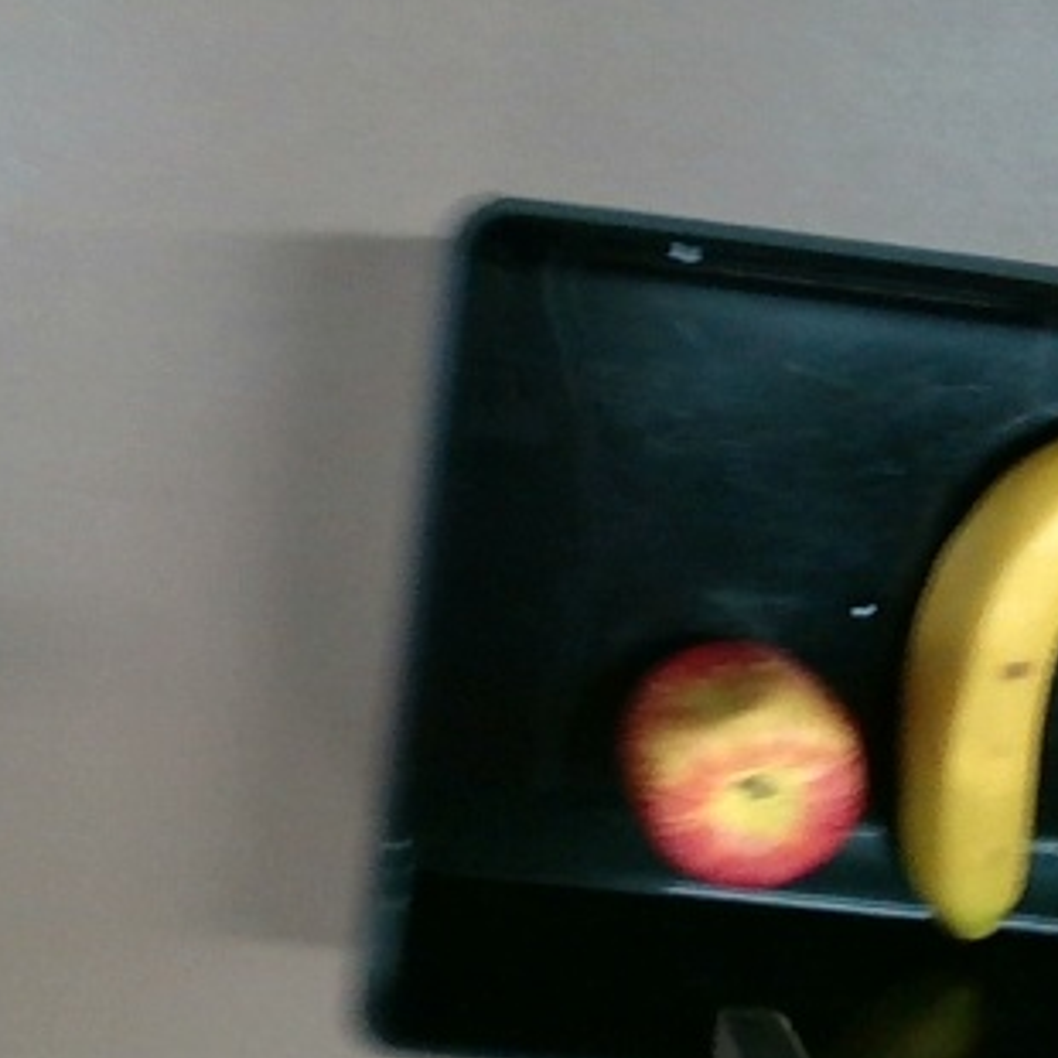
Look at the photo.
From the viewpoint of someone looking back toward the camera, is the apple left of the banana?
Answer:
No
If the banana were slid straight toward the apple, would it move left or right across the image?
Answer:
Left
